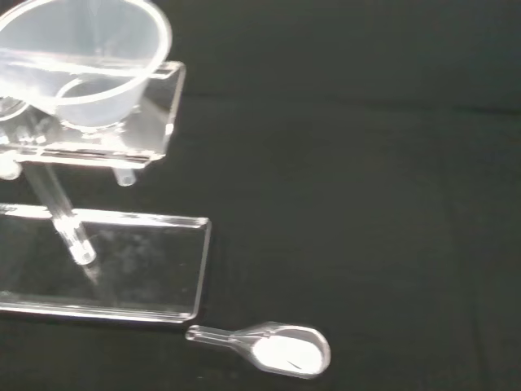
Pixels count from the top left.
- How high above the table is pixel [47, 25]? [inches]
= 8.6
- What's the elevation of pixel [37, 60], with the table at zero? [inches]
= 8.2
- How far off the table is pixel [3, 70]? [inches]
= 8.6
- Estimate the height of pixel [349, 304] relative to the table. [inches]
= 0.0
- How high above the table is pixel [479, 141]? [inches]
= 0.0
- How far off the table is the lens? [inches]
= 14.8
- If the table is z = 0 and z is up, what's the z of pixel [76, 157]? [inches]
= 7.1
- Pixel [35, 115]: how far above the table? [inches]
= 7.3
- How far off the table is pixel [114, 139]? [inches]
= 7.3
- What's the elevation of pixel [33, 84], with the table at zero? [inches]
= 8.2
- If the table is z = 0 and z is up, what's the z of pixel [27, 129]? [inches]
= 7.2
